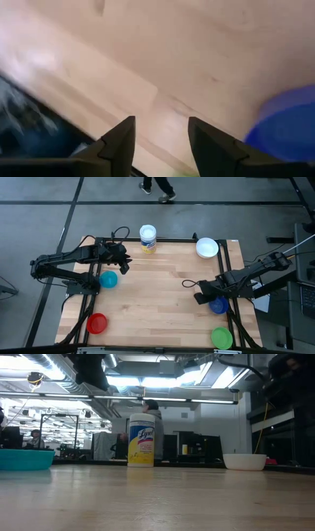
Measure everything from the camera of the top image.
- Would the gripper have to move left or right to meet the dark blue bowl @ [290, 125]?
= right
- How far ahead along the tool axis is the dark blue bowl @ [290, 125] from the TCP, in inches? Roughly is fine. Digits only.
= 2
